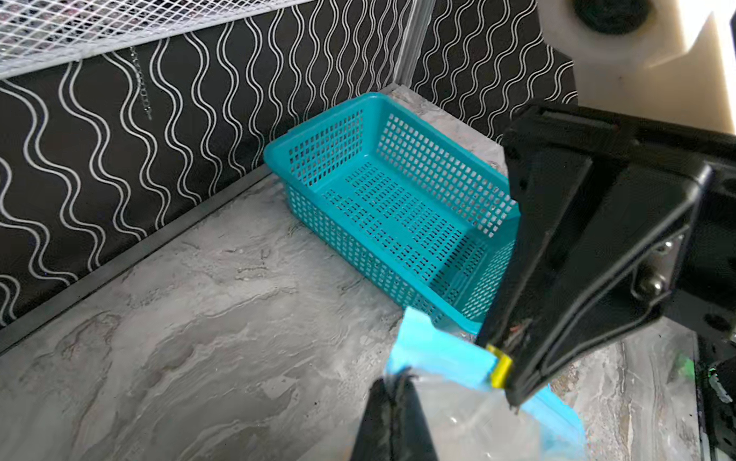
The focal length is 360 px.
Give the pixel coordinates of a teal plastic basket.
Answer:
(394, 206)

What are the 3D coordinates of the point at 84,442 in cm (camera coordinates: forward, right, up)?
(36.0, -24.8, -17.3)

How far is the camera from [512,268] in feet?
0.406

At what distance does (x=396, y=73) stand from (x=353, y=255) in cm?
56.2

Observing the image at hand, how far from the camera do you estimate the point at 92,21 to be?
7.60 inches

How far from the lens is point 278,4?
11.22 inches

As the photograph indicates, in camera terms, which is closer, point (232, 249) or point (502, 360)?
point (502, 360)

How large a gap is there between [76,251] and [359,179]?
0.378 m

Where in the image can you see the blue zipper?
[442, 356]

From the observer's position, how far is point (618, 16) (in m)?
0.076

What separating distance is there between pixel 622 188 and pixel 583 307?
0.039 meters

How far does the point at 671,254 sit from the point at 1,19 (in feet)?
0.945

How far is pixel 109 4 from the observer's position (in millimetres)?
196

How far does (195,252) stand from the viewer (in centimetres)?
48.8

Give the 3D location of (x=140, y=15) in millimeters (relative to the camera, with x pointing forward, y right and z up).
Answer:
(212, -132, 118)

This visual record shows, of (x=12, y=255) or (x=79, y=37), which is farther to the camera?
(x=12, y=255)

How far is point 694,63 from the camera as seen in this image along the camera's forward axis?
9.0cm

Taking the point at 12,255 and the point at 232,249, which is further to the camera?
the point at 232,249

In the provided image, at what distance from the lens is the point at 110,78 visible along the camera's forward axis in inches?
14.39
